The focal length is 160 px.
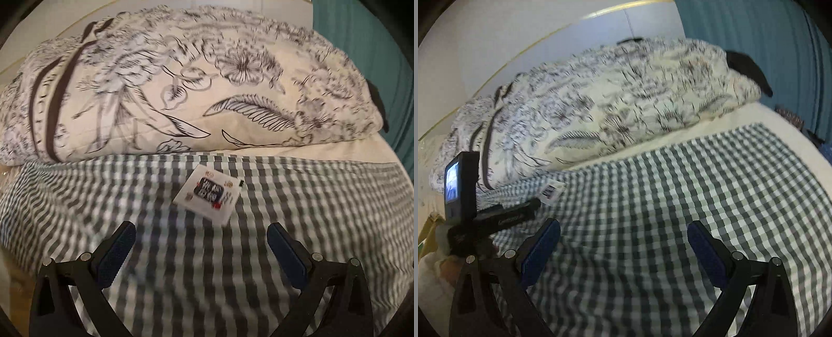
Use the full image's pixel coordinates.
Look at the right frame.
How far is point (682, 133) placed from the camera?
1.154 ft

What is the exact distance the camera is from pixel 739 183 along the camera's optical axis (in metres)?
0.194

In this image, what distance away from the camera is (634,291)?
0.466 ft

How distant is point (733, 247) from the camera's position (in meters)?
0.139

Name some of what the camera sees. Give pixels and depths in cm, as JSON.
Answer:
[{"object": "packet", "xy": [552, 192], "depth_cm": 33.0}]

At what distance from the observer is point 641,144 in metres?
0.359

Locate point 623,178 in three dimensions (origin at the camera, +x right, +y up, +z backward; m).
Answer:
(-0.002, -0.018, -0.298)

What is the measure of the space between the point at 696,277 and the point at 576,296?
5.67 inches

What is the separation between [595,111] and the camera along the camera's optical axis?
35.9 cm

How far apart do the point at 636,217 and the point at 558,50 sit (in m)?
1.193

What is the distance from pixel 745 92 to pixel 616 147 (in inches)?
16.84

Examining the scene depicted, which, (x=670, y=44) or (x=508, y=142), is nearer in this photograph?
(x=508, y=142)

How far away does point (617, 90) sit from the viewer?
36.4cm

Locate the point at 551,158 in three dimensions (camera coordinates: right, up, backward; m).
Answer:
(-0.176, 0.024, -0.360)

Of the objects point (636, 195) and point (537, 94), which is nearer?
point (636, 195)

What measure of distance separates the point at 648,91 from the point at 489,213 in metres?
0.382

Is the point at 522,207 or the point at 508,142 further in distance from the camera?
the point at 508,142

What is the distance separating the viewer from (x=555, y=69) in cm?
51.4
